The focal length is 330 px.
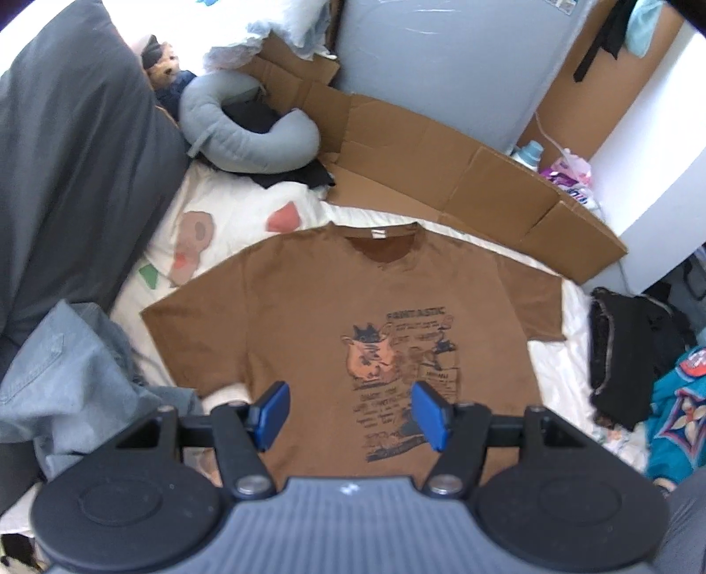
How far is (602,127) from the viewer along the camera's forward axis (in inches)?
23.96

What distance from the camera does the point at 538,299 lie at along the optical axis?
2.170 ft

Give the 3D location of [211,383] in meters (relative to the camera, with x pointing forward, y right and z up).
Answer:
(0.460, -0.215, -0.117)

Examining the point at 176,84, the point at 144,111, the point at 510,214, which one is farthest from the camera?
the point at 510,214

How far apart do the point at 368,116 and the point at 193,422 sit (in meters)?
0.68

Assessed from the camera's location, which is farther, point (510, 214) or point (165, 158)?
point (510, 214)

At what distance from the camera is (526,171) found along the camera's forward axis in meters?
0.55

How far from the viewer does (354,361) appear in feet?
1.75

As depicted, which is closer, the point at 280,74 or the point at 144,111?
the point at 144,111

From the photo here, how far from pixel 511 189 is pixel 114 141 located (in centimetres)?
73.8

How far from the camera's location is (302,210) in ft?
1.96

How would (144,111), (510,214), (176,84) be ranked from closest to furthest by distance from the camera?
(144,111)
(176,84)
(510,214)

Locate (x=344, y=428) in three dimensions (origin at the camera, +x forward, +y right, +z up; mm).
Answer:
(482, -10, -187)

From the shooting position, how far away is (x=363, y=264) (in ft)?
2.02

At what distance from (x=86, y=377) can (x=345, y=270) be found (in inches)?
18.27

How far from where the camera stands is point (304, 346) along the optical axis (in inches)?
20.63

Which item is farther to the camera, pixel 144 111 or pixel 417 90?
pixel 417 90

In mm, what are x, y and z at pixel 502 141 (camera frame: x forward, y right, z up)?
(580, 327, 357)

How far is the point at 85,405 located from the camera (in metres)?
0.25

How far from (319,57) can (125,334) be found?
0.62 meters

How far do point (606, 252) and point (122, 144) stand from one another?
0.97 metres

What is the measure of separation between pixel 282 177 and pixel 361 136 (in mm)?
212

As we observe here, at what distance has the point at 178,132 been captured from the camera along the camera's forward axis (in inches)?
18.33
